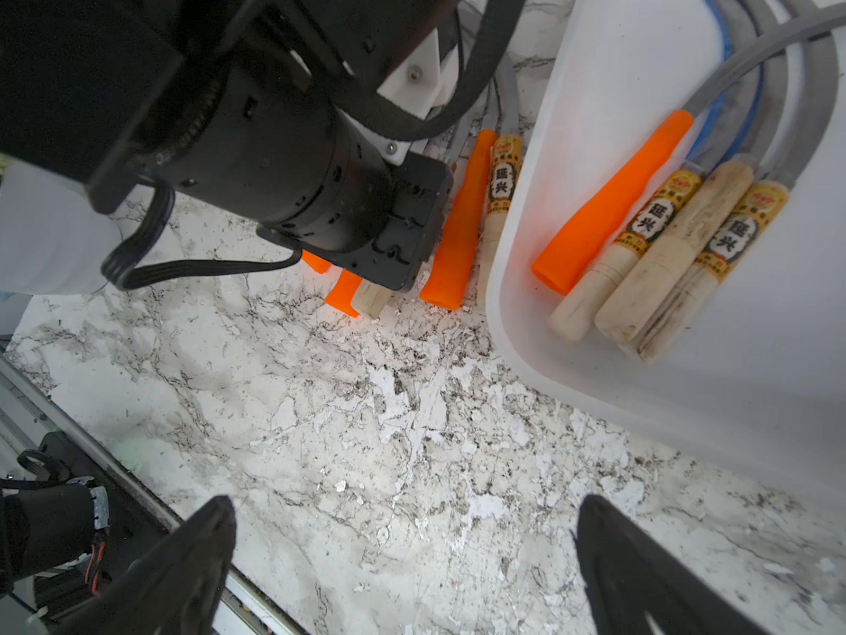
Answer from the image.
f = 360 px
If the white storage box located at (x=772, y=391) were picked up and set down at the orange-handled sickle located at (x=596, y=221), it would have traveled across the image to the left.
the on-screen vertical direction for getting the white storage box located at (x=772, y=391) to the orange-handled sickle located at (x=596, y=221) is up
